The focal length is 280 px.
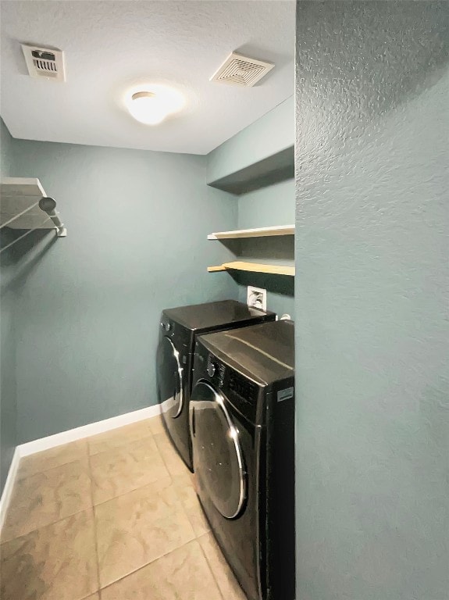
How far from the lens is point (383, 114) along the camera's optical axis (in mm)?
583

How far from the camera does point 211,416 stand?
1.34m

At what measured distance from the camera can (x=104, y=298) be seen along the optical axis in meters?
2.26

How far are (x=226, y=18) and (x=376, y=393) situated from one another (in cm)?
124

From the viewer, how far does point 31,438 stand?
211cm

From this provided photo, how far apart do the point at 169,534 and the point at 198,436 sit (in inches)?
21.8

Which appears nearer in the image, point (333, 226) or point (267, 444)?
point (333, 226)

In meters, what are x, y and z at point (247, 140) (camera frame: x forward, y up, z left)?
(1.87, 1.07, -0.16)

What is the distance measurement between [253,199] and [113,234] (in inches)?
48.0

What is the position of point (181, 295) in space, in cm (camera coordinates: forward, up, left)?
(255, 4, 39)

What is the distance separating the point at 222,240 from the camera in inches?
105

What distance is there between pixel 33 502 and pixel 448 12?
2.62 meters

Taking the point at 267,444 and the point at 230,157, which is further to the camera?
the point at 230,157

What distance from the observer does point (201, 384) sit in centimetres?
146

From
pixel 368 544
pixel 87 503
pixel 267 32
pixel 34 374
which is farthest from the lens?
pixel 34 374

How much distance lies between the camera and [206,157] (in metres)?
2.47

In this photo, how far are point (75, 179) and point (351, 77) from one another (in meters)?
2.01

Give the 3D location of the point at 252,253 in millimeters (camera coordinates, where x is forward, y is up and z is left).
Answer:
(2527, 421, -255)

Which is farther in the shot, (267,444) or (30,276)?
(30,276)

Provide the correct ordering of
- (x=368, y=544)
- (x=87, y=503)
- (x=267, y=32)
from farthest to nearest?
(x=87, y=503) > (x=267, y=32) > (x=368, y=544)

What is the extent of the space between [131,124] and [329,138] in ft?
4.93

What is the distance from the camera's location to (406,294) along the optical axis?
0.56 m

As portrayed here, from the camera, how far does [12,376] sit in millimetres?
1952
